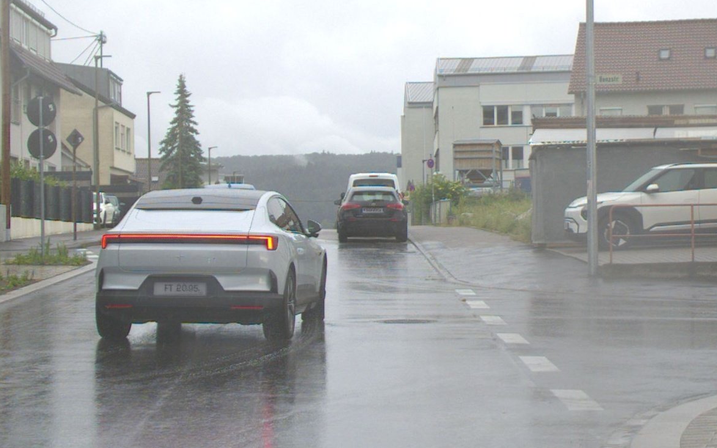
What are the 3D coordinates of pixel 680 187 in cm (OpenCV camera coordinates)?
(593, -67, 3854)

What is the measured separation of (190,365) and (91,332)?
3.33ft

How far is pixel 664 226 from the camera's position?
1519 inches

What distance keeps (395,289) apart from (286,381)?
33322 millimetres

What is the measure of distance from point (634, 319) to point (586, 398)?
16.4m

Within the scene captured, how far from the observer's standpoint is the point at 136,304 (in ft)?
67.3

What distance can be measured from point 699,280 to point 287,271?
12499 millimetres

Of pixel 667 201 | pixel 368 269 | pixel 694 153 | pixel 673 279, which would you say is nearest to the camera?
pixel 673 279

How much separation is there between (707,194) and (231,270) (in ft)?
65.3

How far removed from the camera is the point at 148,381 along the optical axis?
20.5m

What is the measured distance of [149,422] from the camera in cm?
2046

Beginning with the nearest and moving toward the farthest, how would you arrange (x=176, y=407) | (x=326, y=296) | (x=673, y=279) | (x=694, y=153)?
(x=176, y=407)
(x=326, y=296)
(x=673, y=279)
(x=694, y=153)

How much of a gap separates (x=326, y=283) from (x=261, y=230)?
2.45 meters

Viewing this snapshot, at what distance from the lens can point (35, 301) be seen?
94.7ft

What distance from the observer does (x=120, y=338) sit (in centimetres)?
2103

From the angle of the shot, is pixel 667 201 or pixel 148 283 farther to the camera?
pixel 667 201

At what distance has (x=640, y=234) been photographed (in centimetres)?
3861

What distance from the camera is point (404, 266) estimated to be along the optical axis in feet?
176

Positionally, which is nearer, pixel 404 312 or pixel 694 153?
pixel 694 153

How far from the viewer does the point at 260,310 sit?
20.4m

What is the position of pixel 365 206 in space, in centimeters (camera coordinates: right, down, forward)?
(18, -44, 5395)

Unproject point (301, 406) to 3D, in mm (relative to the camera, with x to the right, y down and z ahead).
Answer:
(-564, 1785, 20620)
